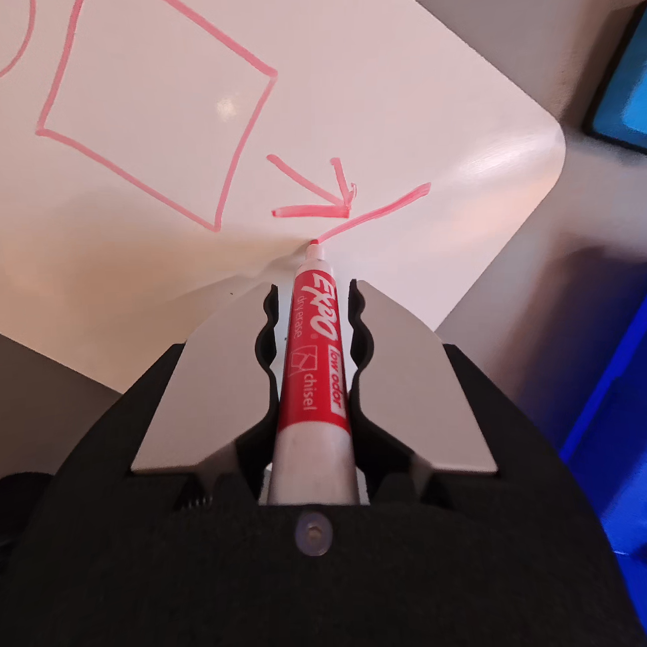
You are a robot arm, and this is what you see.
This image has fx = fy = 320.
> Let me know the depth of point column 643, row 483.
Roughly 14.5 cm.
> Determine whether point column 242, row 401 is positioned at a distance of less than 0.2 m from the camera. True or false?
True.
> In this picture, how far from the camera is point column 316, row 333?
Roughly 9.3 cm.
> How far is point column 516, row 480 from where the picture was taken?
Roughly 6.3 cm.
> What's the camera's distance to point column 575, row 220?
Roughly 15.4 cm.
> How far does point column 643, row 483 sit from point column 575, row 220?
Roughly 11.8 cm.
